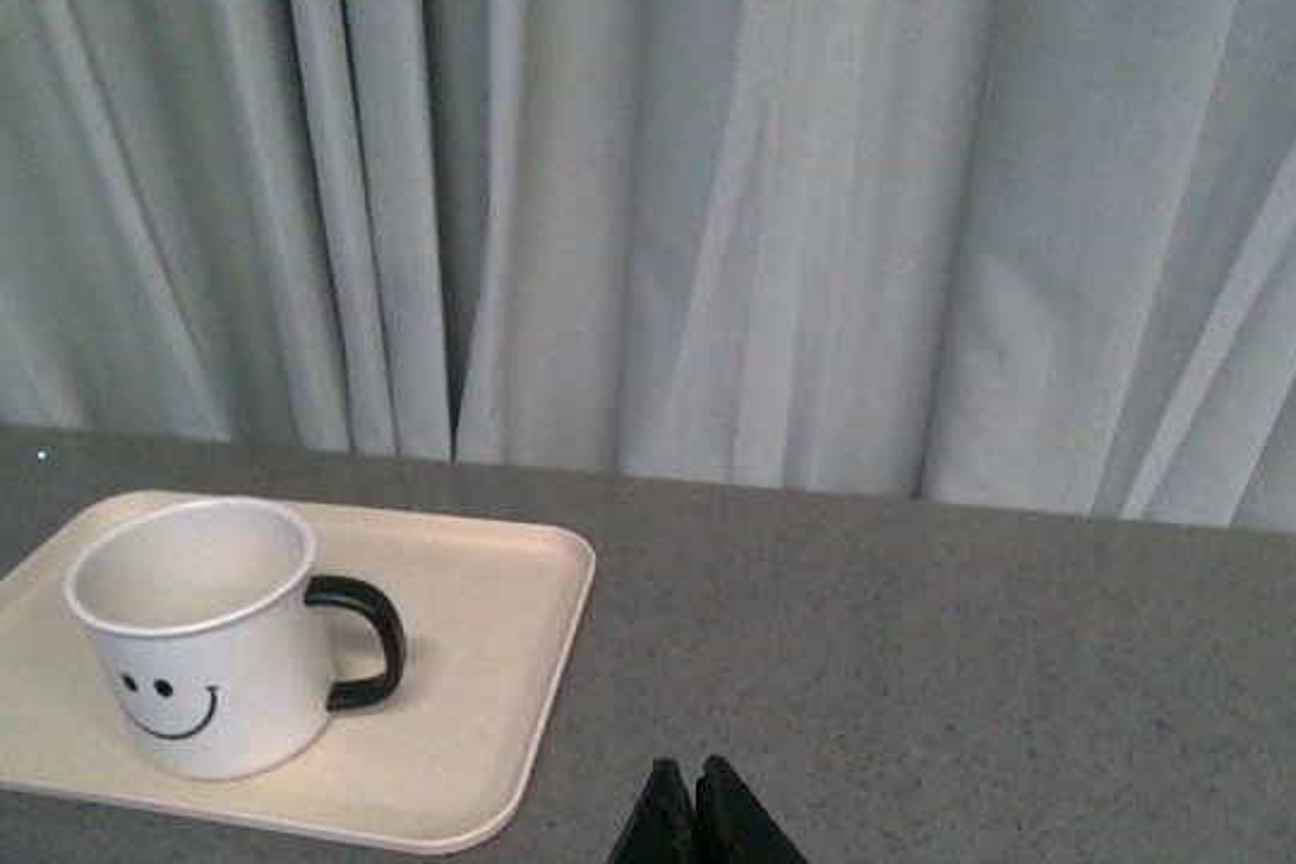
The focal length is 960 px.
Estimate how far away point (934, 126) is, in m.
0.489
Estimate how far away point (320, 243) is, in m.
0.571
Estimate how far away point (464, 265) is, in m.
0.571
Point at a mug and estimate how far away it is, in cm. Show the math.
Location: (195, 596)
Edges: (182, 505), (301, 748)
Span in the image = √((301 − 182)² + (748 − 505)²) = 271 px
True span ≈ 11.8 cm
Distance from the camera = focal length × true span / span in the image = 960 × 11.8 / 271 = 41.8 cm
